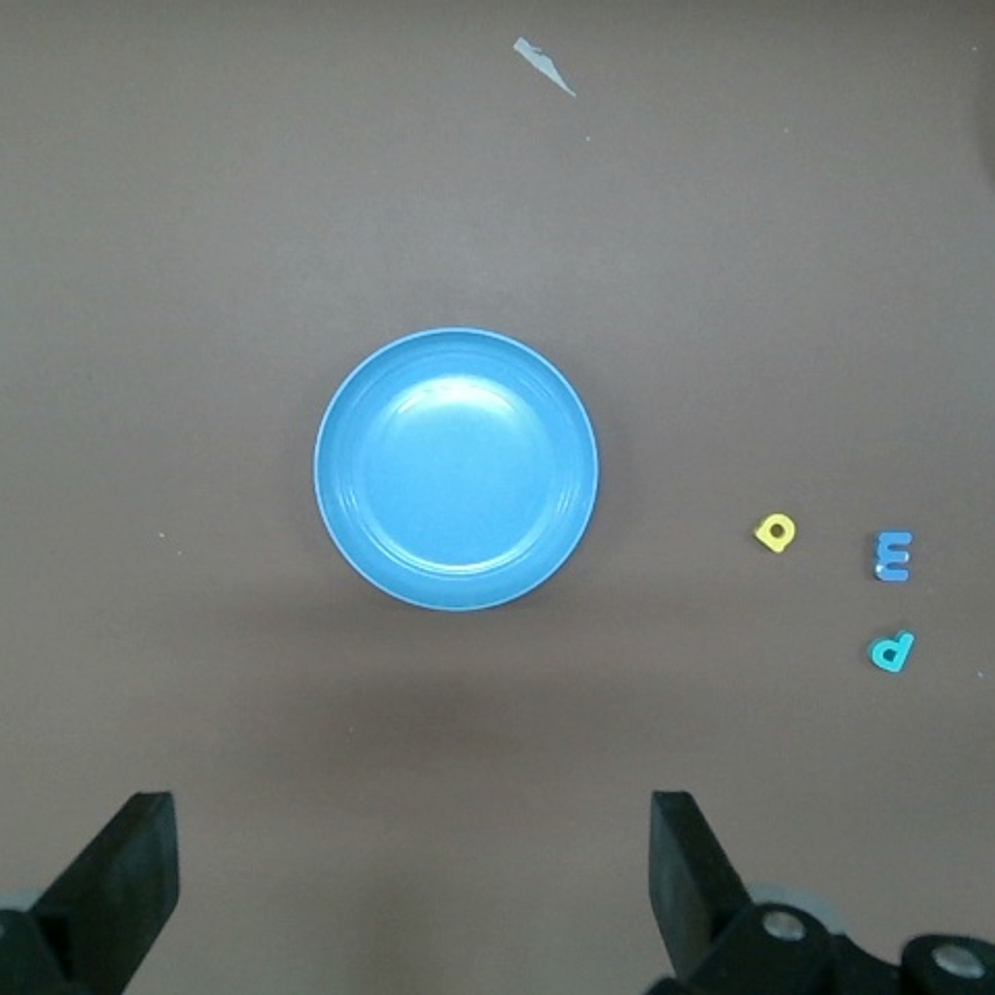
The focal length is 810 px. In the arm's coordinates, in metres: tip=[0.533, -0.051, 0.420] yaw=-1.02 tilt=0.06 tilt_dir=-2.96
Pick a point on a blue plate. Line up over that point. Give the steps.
Blue plate: at (457, 457)
Where the gripper would land: (466, 506)
Offset right in the image ~ -0.005 m
Offset up in the image ~ 0.035 m
Image right, in the arm's axes = (cos(yaw), sin(yaw)) = (cos(-1.02), sin(-1.02)) = (0.523, -0.852)
Image up, in the arm's axes = (-sin(yaw), cos(yaw)) = (0.852, 0.523)
Move = offset right * image right + offset up * image up = -0.005 * (0.523, -0.852) + 0.035 * (0.852, 0.523) = (0.027, 0.023) m
New position = tip + move = (0.533, -0.051) + (0.027, 0.023) = (0.560, -0.028) m
Distance to move = sqrt(0.027**2 + 0.023**2) = 0.035 m
Already lined up (within 0.02 m)? 0.035 >= 0.02, so no
